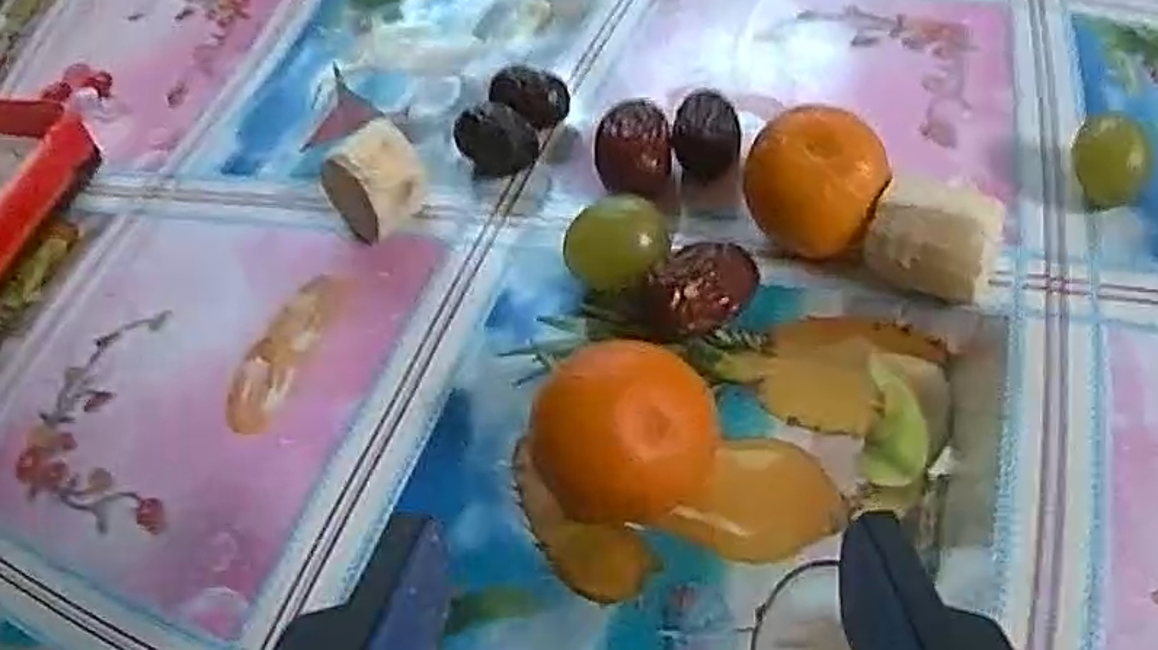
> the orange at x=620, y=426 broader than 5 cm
no
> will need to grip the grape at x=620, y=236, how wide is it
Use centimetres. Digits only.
2.5
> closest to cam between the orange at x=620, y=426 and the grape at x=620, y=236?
orange
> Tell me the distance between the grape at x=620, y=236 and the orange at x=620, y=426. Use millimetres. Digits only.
61
